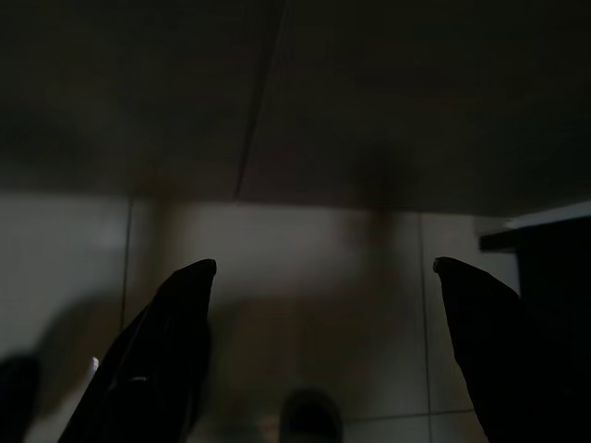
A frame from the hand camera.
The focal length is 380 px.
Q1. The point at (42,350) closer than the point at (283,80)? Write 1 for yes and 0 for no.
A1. 0

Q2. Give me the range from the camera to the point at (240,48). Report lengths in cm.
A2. 22.0

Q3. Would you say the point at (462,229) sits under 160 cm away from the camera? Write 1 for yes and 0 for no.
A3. 1

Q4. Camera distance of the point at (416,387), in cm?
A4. 63.4

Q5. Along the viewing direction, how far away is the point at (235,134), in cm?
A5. 33.3

